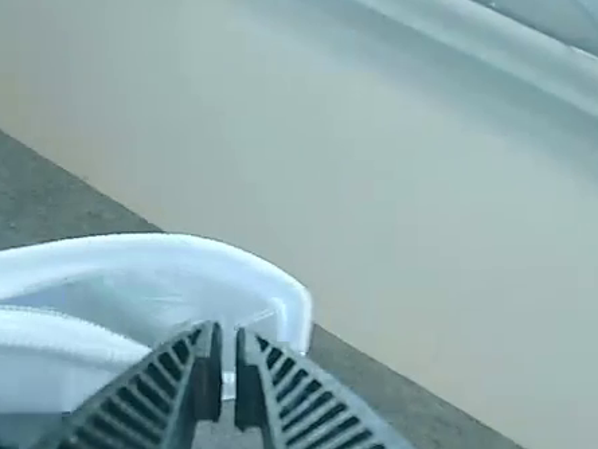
In the depth comparison of the point at (597, 112) and the point at (157, 42), the closer one is the point at (597, 112).
As far as I can tell, the point at (339, 12) is 452 mm from the camera.
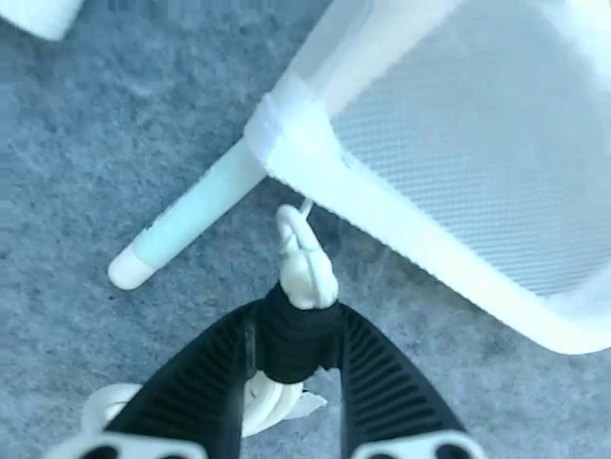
As far as I can tell, the point at (399, 197) is 128 mm from the camera.
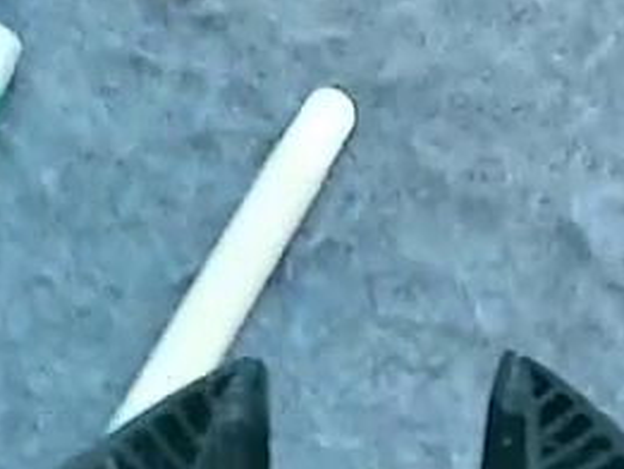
As far as I can tell, the point at (326, 130) is 222 mm from the camera.
